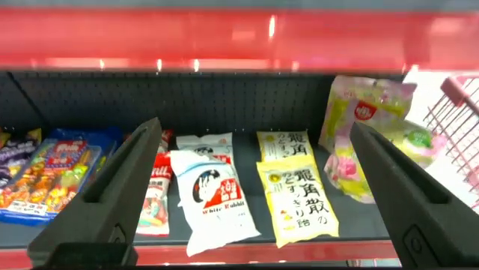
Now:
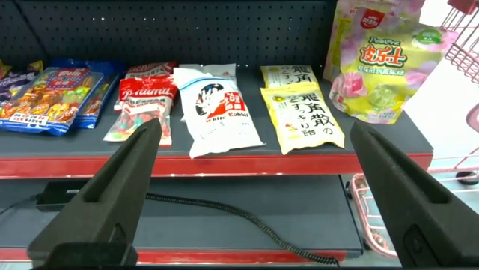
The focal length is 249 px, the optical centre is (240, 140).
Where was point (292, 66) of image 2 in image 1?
[288, 133]
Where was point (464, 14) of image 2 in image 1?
[453, 106]
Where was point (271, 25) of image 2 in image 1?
[267, 98]
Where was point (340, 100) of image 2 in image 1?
[334, 179]
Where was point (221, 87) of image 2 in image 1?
[218, 174]
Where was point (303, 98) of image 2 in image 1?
[298, 178]
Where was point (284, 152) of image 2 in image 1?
[279, 245]
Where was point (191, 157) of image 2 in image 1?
[189, 254]
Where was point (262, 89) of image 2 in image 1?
[258, 164]
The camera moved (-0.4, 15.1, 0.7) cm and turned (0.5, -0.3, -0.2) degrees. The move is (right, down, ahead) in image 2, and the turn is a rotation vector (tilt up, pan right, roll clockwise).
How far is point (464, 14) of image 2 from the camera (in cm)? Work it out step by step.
Same point in image 1: (453, 106)
Lens distortion: small
With the camera's turn undone = (453, 106) rotated by (-0.5, 0.3, 0.2) degrees = (455, 109)
Parallax in y = 109 − 14 = 95 px
Pixels from centre = 109 − 140 = -31 px
Depth = (focal length × move down − pixels from centre × move ahead) / parallax = (249 × 15.1 − (-31) × 0.7) / 95 = (3759.9 − (-21.7)) / 95 = 3781.6 / 95 = 39.8 cm
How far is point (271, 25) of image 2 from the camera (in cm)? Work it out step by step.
Same point in image 1: (267, 98)
Lens distortion: small
With the camera's turn undone = (267, 98) rotated by (-0.5, 0.3, 0.2) degrees = (268, 100)
Parallax in y = 100 − 25 = 75 px
Pixels from centre = 100 − 140 = -40 px
Depth = (focal length × move down − pixels from centre × move ahead) / parallax = (249 × 15.1 − (-40) × 0.7) / 75 = (3759.9 − (-28)) / 75 = 3787.9 / 75 = 50.5 cm
